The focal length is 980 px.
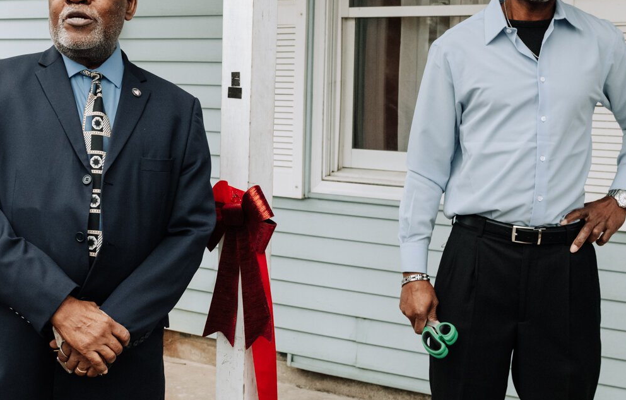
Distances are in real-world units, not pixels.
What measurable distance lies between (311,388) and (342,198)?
0.98 m

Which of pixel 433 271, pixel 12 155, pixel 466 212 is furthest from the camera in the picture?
pixel 433 271

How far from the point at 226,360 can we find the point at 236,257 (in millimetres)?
263

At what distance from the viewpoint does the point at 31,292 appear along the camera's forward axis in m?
2.04

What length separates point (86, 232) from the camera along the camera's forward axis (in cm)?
214

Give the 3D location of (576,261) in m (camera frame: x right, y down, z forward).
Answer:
(0.66, 0.15, 2.51)

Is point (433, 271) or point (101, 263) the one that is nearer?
point (101, 263)

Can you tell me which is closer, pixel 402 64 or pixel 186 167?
pixel 186 167

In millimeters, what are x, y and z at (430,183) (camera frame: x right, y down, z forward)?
(310, -44, 2620)

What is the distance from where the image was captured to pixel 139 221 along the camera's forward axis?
7.23ft

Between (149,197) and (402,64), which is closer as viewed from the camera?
(149,197)

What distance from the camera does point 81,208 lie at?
6.99 feet

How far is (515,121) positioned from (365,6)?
237 centimetres

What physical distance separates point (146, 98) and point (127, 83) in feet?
0.19

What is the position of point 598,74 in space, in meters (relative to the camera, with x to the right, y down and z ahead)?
(0.73, -0.32, 2.57)

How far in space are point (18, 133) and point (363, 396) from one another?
9.79 feet

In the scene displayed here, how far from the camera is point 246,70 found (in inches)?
93.8

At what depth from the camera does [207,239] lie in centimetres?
231

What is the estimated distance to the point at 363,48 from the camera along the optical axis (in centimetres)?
480

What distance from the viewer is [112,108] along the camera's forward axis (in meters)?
2.27

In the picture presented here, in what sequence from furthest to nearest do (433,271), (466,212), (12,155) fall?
(433,271) → (466,212) → (12,155)

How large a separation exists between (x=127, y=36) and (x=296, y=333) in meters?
1.92

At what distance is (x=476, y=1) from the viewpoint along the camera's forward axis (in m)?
4.50
